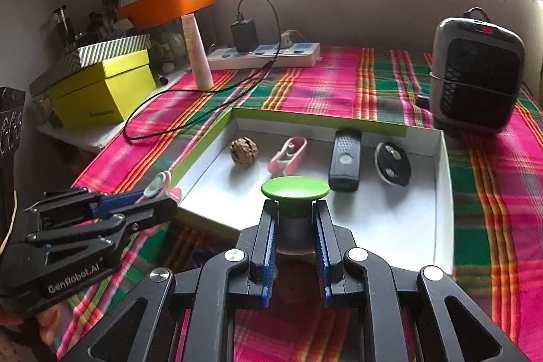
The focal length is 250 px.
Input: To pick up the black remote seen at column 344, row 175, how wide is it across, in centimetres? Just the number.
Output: 2.7
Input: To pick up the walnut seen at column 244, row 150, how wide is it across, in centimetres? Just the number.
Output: 2.8
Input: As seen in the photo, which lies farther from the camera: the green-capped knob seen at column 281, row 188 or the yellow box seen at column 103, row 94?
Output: yellow box
